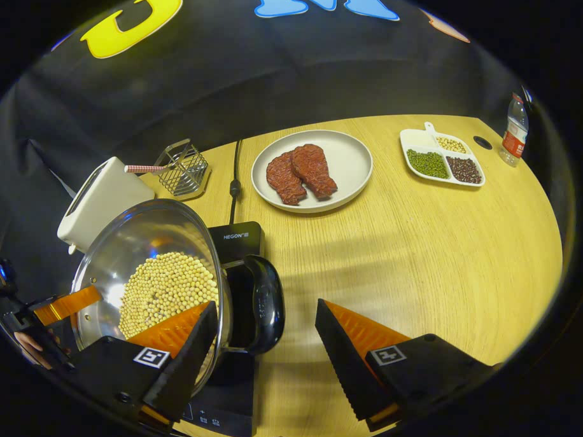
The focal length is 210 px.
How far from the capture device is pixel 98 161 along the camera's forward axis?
0.420 metres

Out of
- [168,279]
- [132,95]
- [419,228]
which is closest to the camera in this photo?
[168,279]

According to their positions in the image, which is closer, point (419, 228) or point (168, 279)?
point (168, 279)

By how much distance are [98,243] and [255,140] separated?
43.1 cm

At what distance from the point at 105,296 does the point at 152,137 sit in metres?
0.497

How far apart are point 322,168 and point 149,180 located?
513mm

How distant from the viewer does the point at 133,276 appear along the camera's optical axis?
20.8 centimetres

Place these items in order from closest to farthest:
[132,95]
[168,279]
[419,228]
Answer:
[168,279], [419,228], [132,95]

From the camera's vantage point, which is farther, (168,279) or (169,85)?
(169,85)

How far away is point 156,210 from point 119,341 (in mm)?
183

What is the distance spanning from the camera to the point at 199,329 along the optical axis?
3.78 inches

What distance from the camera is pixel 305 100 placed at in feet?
1.355

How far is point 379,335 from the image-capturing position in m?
0.090

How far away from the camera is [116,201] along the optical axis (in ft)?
0.970

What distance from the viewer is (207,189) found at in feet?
1.311

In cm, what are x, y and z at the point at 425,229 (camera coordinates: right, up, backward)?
(18.8, -1.7, -24.1)

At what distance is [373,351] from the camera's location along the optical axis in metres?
0.070

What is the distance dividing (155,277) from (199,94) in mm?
455

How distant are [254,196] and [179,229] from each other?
173 millimetres

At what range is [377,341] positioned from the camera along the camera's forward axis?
0.274ft

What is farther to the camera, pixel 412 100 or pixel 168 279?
pixel 412 100

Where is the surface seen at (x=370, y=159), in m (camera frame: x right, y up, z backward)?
(0.129, 0.108, -0.302)

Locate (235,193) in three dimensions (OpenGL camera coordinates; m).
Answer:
(-0.096, 0.050, -0.339)
